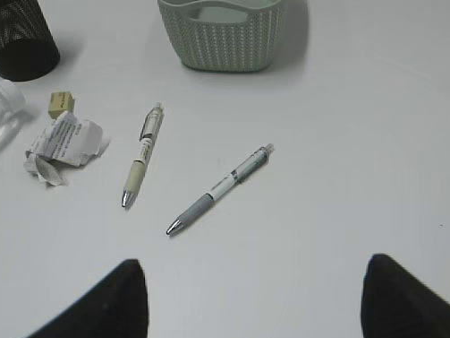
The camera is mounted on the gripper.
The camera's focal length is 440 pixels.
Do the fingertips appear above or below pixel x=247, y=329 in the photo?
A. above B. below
A
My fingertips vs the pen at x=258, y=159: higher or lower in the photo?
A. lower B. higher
A
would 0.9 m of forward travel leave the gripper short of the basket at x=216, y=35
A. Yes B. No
B
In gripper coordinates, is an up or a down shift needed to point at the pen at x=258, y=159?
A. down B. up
A
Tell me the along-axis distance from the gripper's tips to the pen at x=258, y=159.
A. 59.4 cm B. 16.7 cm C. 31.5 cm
C
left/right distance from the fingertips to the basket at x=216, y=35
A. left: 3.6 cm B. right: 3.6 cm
A
